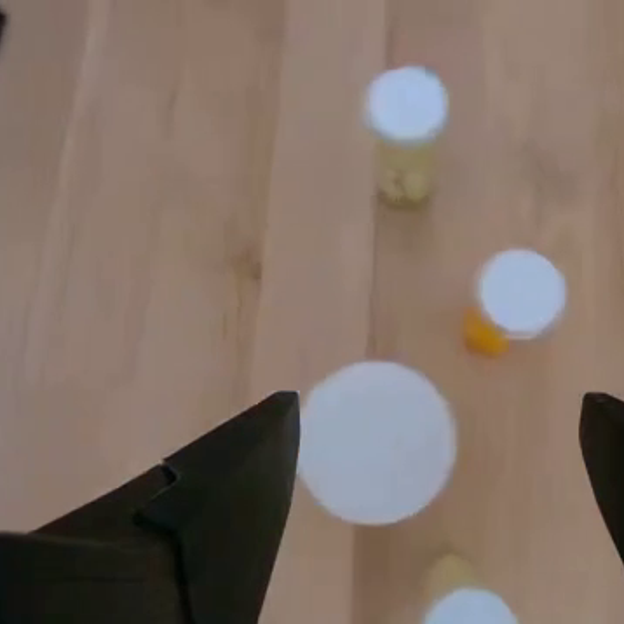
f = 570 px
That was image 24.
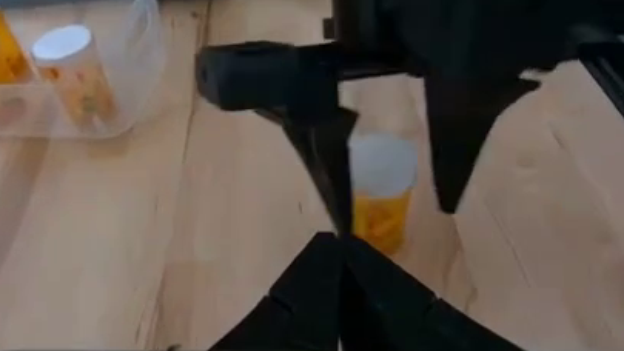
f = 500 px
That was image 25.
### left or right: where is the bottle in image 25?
left

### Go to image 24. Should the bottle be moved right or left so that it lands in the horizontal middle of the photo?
left

